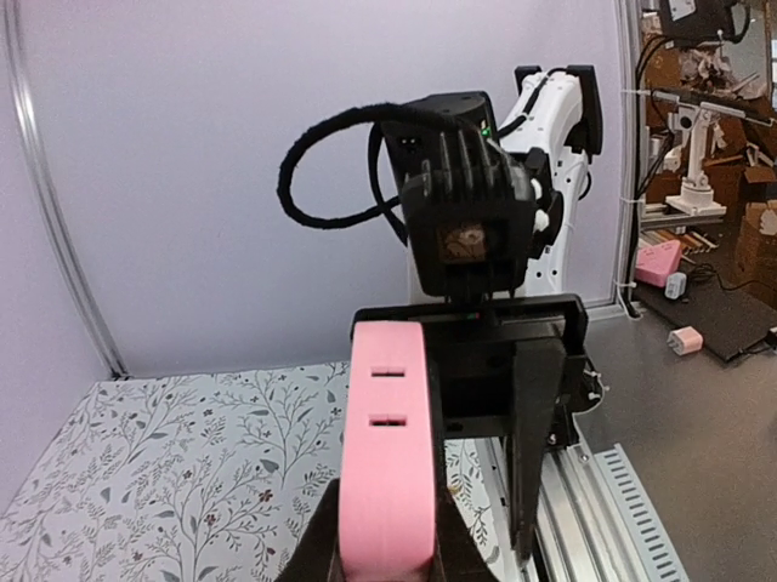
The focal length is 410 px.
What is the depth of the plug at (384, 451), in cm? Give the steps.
Physical size ≈ 1.6 cm
Endpoints: (342, 451), (434, 451)
Size in pixels = 434 - 342 = 92 px
Depth = focal length × physical size / size in pixels = 410 × 1.6 / 92 = 7.1 cm
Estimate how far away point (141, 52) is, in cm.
51.3
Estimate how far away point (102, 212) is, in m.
0.626
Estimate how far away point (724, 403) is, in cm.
42.3
